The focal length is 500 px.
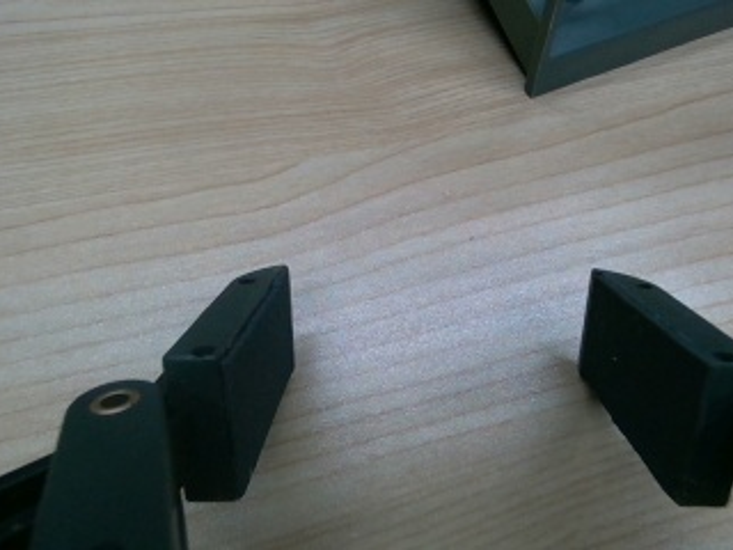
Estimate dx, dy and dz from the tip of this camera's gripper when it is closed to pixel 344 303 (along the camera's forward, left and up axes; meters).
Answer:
(0.004, 0.020, 0.001)

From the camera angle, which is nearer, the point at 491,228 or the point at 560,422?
the point at 560,422

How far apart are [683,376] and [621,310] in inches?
0.62

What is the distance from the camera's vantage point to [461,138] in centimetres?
14.0

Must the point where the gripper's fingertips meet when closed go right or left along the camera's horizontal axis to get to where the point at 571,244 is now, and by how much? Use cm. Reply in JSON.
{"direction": "right", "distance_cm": 3.6}

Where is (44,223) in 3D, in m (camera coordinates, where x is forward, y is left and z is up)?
(0.131, 0.082, 0.013)

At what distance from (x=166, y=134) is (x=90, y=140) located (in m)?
0.021

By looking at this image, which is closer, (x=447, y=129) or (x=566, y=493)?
(x=566, y=493)

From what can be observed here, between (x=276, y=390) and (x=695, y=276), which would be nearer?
(x=276, y=390)

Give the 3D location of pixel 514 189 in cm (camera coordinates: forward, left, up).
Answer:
(13.1, -4.0, 2.3)

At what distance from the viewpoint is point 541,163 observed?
135 mm

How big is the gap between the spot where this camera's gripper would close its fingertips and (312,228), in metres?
0.038

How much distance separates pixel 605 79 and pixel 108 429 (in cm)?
16.0

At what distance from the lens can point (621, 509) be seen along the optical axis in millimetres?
93

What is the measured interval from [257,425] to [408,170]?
0.083 m

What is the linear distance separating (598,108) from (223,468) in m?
0.139

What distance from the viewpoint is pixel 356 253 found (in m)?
0.123

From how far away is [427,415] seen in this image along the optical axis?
10.3 centimetres

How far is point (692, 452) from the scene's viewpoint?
6.2 centimetres

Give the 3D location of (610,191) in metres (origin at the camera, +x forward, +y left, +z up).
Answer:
(0.129, -0.065, 0.022)

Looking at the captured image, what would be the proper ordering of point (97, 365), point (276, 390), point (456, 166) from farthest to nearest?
point (456, 166)
point (97, 365)
point (276, 390)

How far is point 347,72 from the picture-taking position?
15.5 cm

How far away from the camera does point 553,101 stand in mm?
146

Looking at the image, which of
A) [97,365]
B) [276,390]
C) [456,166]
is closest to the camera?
[276,390]

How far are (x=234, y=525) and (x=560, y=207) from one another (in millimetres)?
105

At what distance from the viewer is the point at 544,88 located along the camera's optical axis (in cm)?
14.7

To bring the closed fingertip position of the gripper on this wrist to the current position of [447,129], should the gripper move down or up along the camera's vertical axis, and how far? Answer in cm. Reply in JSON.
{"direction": "up", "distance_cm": 4.9}
